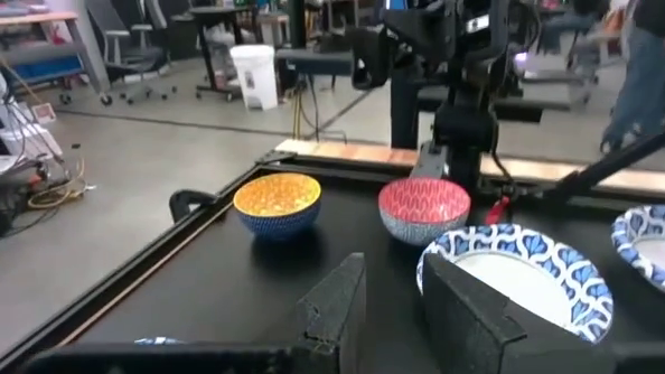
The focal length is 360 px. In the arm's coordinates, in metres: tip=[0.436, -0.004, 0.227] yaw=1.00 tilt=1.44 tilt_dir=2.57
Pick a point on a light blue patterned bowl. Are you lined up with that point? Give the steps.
Light blue patterned bowl: at (508, 241)
Spot straight below the gripper: below the image
Error right in the image ≈ 0.166 m
Error up in the image ≈ 0.278 m
Image right, in the arm's axes = (cos(yaw), sin(yaw)) = (cos(1.00), sin(1.00)) = (0.540, 0.841)
Image up, in the arm's axes = (-sin(yaw), cos(yaw)) = (-0.841, 0.540)
Move = error right × image right + error up × image up = 0.166 × (0.540, 0.841) + 0.278 × (-0.841, 0.540) = (-0.144, 0.290) m
New position = tip + move = (0.436, -0.004) + (-0.144, 0.290) = (0.292, 0.286) m
Distance to move = √((-0.144)² + 0.290²) = 0.324 m
Lined up (within 0.02 m)? 0.324 ≥ 0.02, so no
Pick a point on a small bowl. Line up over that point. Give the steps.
Small bowl: at (423, 203)
Spot straight below the gripper: below the image
Error right in the image ≈ 0.078 m
Error up in the image ≈ 0.378 m
Image right, in the arm's axes = (cos(yaw), sin(yaw)) = (cos(1.00), sin(1.00)) = (0.540, 0.841)
Image up, in the arm's axes = (-sin(yaw), cos(yaw)) = (-0.841, 0.540)
Move = error right × image right + error up × image up = 0.078 × (0.540, 0.841) + 0.378 × (-0.841, 0.540) = (-0.276, 0.270) m
New position = tip + move = (0.436, -0.004) + (-0.276, 0.270) = (0.160, 0.266) m
Distance to move = √((-0.276)² + 0.270²) = 0.386 m
Lined up to begin with (within 0.02 m)? 0.386 ≥ 0.02, so no
